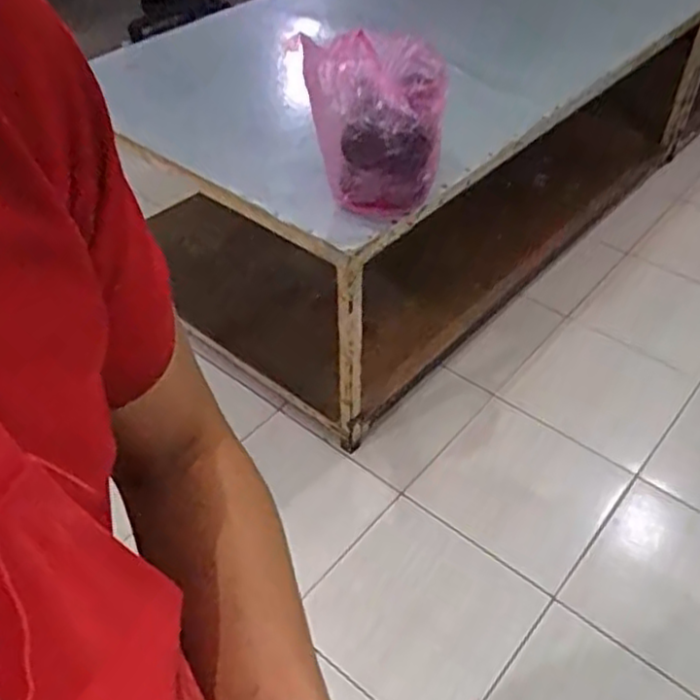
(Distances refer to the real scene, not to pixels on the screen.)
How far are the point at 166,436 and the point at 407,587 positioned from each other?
1.31m

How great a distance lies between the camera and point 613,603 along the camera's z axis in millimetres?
1528

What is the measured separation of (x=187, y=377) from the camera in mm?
404

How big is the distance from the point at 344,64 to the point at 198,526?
114.7 centimetres

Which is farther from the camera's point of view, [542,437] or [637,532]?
[542,437]

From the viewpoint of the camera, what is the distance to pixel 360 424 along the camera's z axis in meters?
1.76

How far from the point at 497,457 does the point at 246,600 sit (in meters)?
1.48

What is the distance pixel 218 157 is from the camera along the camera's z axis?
76.36 inches

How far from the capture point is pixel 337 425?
1762mm

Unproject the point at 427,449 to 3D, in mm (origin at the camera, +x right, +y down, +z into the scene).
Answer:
(194, 250, 1801)

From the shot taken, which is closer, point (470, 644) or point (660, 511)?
point (470, 644)

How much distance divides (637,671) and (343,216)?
3.618 ft

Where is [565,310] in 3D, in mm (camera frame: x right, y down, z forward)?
(701, -128, 2338)

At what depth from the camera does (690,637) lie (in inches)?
59.35

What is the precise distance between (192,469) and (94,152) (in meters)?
0.20

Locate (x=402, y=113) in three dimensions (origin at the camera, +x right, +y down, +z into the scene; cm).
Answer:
(9.8, -43.7, 132.7)

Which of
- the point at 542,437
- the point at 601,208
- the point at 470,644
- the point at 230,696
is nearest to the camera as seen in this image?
the point at 230,696

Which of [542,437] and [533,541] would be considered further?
[542,437]

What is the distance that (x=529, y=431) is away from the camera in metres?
1.88

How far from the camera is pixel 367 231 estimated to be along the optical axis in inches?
57.25

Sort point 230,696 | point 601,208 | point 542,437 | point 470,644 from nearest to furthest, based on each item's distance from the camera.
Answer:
point 230,696
point 470,644
point 542,437
point 601,208

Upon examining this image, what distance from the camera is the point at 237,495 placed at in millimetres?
434

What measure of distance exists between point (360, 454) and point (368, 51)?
0.93 metres
